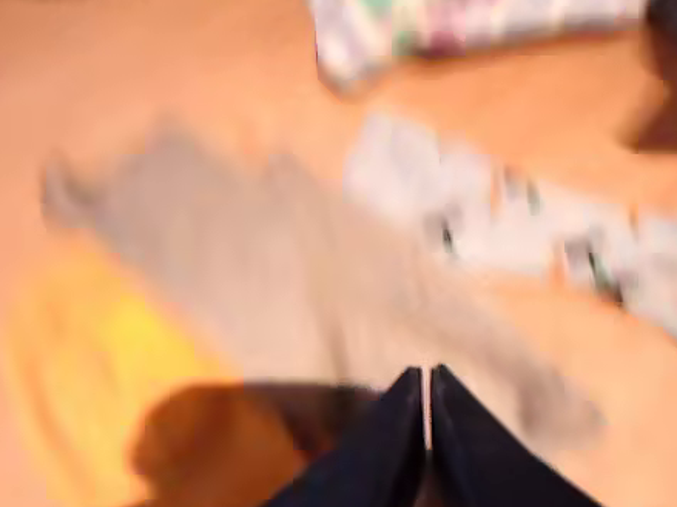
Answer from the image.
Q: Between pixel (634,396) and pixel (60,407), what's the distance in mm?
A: About 220 millimeters
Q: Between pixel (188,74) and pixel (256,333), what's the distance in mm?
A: About 166 millimeters
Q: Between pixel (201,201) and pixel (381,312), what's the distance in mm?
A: About 104 millimeters
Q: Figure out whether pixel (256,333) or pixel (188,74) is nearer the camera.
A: Pixel (256,333)
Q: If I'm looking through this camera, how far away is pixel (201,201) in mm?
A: About 327 millimeters
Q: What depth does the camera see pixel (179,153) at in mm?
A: About 344 millimeters
